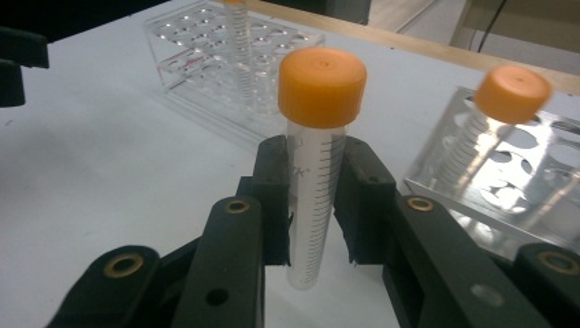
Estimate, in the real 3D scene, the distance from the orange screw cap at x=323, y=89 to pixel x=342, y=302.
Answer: 151 millimeters
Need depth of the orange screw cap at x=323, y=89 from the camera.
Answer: 56 millimeters
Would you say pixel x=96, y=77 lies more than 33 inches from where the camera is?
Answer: no
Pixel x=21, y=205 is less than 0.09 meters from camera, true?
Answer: no
